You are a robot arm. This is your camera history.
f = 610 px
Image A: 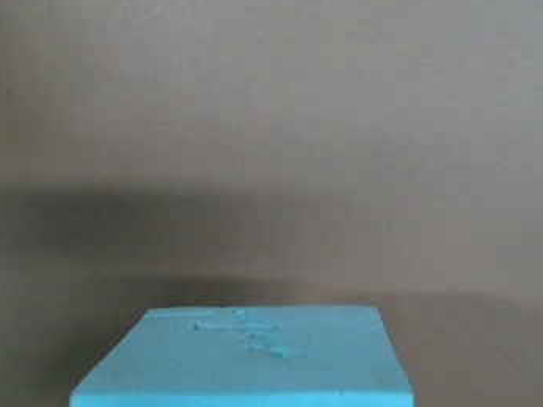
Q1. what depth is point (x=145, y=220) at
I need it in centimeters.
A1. around 26.0 centimetres

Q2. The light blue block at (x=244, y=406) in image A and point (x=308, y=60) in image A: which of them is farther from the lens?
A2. point (x=308, y=60) in image A

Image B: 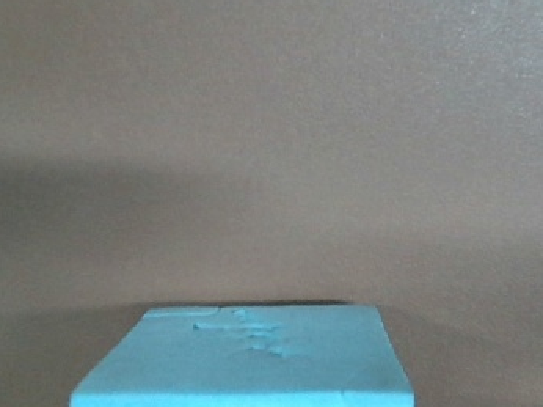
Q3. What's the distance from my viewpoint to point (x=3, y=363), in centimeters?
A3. around 18.4 centimetres

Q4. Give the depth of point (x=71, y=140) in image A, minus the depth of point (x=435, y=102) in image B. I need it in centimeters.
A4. 9.7 centimetres

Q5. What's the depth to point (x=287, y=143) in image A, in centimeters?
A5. around 24.2 centimetres

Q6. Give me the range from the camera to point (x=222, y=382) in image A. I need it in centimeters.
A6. around 11.5 centimetres

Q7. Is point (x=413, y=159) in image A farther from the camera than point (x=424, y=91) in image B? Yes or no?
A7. yes

